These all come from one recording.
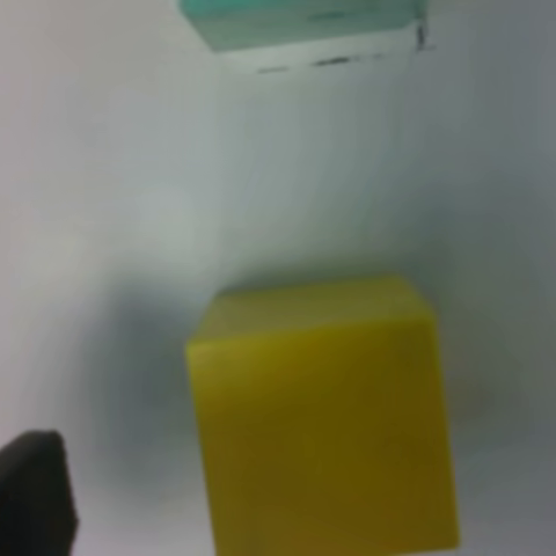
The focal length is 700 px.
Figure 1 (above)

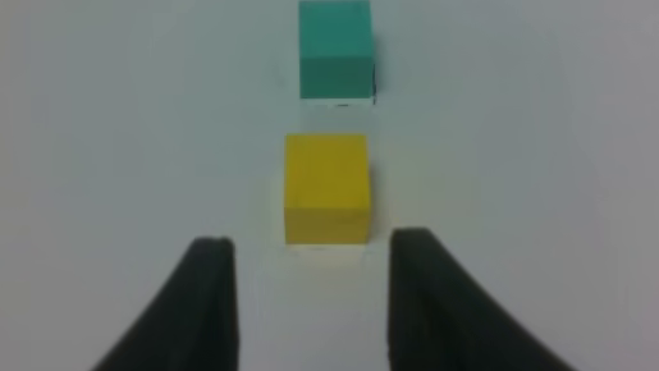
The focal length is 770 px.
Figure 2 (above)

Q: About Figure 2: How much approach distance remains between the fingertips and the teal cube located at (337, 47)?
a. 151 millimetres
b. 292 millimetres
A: b
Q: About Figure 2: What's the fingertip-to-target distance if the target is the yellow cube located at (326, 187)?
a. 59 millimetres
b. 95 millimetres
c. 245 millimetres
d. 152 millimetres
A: c
